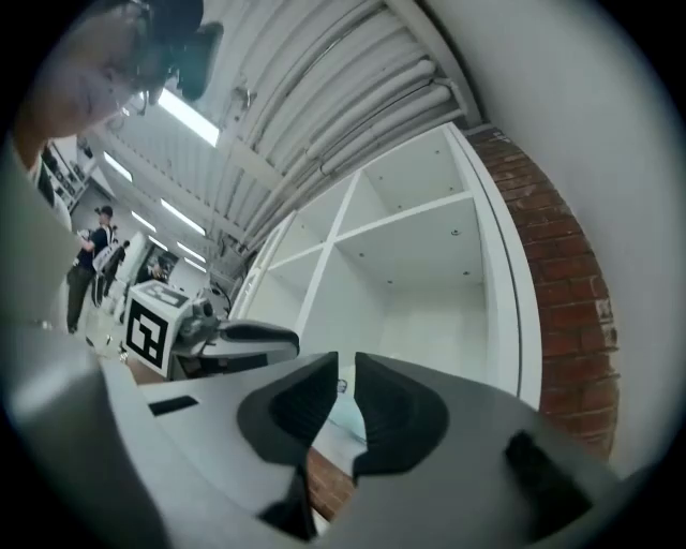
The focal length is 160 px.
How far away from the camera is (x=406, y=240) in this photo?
267 mm

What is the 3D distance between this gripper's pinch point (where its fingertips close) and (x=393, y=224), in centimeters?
20.8

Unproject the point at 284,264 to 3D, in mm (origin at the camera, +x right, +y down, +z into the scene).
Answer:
(-198, -29, 511)

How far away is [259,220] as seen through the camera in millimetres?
1960

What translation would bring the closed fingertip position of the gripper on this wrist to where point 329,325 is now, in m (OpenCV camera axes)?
(-0.022, 0.048, 0.195)

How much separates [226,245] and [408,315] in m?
4.380

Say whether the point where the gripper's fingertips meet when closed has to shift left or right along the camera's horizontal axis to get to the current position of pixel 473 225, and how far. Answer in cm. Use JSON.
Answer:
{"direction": "right", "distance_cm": 19.1}

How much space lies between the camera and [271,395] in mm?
52

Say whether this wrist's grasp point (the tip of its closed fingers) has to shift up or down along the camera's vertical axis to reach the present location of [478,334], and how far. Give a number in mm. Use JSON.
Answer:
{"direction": "down", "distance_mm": 73}

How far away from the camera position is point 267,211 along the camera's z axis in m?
1.785

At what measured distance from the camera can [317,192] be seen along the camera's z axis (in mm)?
1417

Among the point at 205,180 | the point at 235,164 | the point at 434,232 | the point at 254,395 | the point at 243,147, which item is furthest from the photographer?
the point at 205,180

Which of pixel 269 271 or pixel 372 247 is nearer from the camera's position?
pixel 372 247

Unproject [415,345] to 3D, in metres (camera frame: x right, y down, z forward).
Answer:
(0.169, 0.174, 0.350)

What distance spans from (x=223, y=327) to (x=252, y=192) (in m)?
2.631

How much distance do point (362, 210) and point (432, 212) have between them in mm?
253

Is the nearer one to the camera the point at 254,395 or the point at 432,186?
the point at 254,395

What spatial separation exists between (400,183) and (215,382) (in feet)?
1.912

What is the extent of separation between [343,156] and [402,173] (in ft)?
2.609

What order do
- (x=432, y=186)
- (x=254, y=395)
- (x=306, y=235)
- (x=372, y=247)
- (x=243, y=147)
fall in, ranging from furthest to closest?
(x=243, y=147)
(x=306, y=235)
(x=432, y=186)
(x=372, y=247)
(x=254, y=395)

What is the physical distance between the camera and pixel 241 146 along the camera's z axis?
1.343 meters

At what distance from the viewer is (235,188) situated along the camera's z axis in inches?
82.01

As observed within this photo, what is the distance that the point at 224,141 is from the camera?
1.201m

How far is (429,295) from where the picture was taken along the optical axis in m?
0.382

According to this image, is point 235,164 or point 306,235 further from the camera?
point 235,164

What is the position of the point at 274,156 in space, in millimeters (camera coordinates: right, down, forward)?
(-788, -1320, 1504)

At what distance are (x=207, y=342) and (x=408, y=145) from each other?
57.5cm
